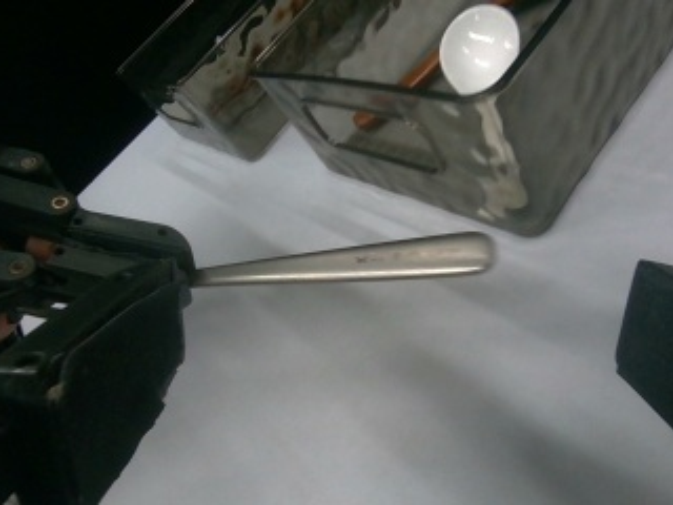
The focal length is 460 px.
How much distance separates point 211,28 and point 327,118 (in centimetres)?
27.3

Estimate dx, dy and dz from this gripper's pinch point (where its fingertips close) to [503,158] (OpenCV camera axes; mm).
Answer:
(44, -38, 40)

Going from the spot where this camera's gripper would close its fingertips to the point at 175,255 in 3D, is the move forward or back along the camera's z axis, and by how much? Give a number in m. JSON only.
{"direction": "forward", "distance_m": 0.035}

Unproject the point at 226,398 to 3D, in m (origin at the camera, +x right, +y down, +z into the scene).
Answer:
(-0.053, 0.071, 0.224)

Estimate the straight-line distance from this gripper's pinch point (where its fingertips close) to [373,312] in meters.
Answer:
0.096

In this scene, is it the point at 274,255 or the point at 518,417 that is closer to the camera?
the point at 518,417

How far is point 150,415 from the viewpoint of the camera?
2.98 inches

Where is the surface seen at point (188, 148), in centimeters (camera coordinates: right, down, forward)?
(-13.4, -9.4, 41.8)

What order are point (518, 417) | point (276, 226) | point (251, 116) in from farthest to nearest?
point (251, 116) → point (276, 226) → point (518, 417)

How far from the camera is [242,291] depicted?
261mm

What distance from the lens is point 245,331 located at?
0.243 metres

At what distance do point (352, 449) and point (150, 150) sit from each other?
0.390 metres

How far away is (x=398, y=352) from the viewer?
18.8 cm

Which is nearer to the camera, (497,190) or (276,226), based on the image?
(497,190)

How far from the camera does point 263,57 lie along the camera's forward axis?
0.240 meters

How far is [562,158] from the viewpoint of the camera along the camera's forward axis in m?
0.170

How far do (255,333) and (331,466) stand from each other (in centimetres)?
8.4

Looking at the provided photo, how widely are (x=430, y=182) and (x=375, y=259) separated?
0.086m

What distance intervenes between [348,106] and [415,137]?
3.4 centimetres

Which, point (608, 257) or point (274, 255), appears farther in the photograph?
point (274, 255)

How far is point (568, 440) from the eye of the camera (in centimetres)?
13.8

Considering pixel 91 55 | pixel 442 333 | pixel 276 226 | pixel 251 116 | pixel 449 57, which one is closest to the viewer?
pixel 442 333

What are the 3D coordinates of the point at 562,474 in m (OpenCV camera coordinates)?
(0.068, 0.067, 0.134)

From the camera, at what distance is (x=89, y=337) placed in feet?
0.204

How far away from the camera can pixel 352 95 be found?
0.595ft

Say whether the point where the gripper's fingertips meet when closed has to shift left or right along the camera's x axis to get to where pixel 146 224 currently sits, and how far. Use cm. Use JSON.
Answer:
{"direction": "left", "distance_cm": 7.6}

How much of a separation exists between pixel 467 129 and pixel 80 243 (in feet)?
0.435
